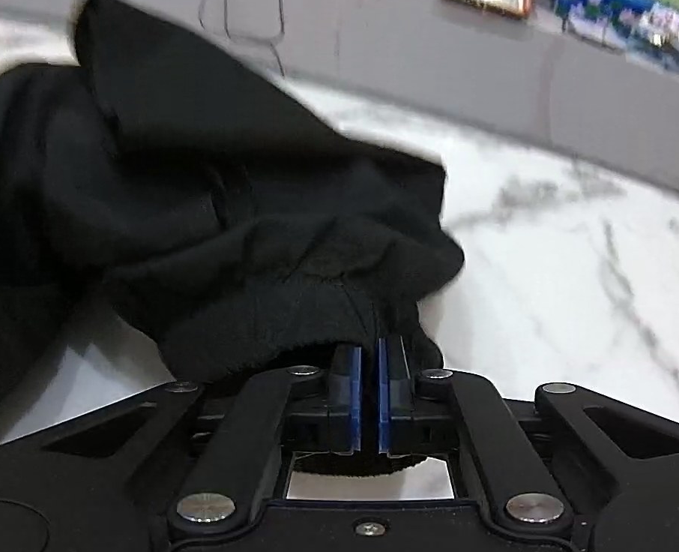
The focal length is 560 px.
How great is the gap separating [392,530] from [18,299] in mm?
184

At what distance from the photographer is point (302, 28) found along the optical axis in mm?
1338

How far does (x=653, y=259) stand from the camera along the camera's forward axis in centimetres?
33.0

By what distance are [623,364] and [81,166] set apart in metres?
0.26

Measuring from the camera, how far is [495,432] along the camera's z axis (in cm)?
7.7

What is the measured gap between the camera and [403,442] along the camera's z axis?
0.320ft

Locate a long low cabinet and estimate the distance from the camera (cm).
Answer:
(375,30), 128.0 cm

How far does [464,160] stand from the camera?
0.38 metres

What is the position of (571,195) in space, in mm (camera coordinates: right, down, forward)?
(166, -56, 372)

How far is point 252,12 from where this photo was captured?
4.421ft

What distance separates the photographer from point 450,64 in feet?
4.18

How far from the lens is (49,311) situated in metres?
0.20

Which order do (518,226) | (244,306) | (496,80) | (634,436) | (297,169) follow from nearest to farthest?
(634,436), (244,306), (297,169), (518,226), (496,80)

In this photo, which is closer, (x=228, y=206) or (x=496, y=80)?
(x=228, y=206)

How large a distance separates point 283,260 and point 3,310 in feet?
0.38

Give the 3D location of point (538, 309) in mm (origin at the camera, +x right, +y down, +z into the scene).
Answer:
(103, 19, 278)

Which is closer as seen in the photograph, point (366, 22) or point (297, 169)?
point (297, 169)

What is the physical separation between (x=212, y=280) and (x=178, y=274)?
1.0 centimetres

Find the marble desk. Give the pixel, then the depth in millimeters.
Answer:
(636, 271), 317 millimeters
